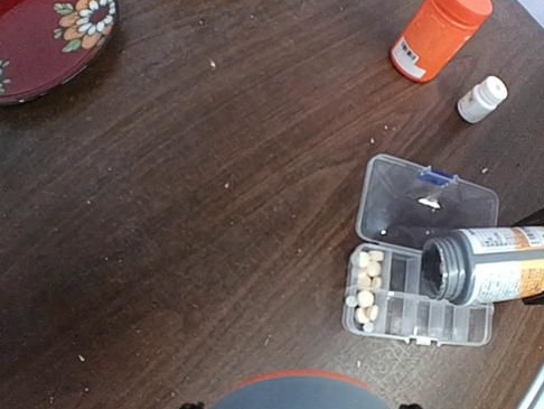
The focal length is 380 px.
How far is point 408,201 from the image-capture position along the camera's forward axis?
28.5 centimetres

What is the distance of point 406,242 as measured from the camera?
0.929 ft

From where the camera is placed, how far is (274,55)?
323mm

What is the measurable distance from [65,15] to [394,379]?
426 millimetres

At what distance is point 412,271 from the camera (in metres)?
0.27

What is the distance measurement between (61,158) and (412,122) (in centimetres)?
30.2

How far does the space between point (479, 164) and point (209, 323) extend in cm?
28.7

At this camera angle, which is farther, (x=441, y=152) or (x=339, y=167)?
(x=441, y=152)

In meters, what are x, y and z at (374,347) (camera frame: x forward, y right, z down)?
(0.256, 0.075, 0.105)

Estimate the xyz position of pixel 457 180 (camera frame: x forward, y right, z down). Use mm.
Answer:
(279, 149, -21)

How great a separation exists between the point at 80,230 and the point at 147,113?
10.4 centimetres

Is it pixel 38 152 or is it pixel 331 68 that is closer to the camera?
pixel 38 152

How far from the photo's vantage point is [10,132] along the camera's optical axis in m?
0.26

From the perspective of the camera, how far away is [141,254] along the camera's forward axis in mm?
249

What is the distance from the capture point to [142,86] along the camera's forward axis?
290 mm

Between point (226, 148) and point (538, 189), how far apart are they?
0.33 meters

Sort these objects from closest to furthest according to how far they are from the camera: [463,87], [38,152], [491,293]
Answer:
[491,293]
[38,152]
[463,87]

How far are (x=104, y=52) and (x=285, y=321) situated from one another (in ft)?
0.89

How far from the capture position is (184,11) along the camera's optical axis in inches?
12.76

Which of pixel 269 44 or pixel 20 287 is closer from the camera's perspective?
pixel 20 287

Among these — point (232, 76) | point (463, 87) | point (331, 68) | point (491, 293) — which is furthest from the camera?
point (463, 87)

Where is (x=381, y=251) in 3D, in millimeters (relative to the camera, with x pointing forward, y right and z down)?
(271, 81, 35)

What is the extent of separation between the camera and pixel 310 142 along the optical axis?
300 millimetres
